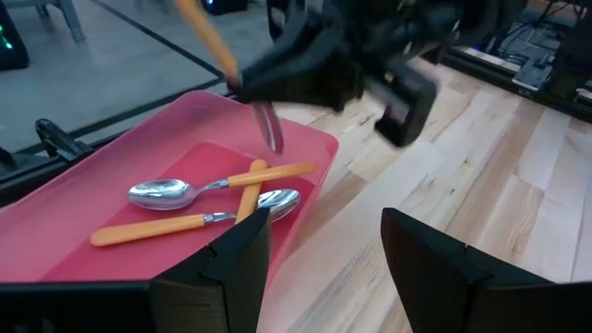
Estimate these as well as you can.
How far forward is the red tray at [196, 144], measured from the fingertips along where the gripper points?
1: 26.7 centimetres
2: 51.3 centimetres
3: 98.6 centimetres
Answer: 1
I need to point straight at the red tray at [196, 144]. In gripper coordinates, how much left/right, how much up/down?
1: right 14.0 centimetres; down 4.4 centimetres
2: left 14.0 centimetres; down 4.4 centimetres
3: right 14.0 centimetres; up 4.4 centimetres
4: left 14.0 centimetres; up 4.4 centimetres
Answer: 2
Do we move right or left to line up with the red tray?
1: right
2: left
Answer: 2
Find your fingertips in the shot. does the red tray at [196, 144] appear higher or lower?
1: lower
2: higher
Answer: 2
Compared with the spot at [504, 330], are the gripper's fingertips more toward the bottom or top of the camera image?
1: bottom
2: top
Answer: 2
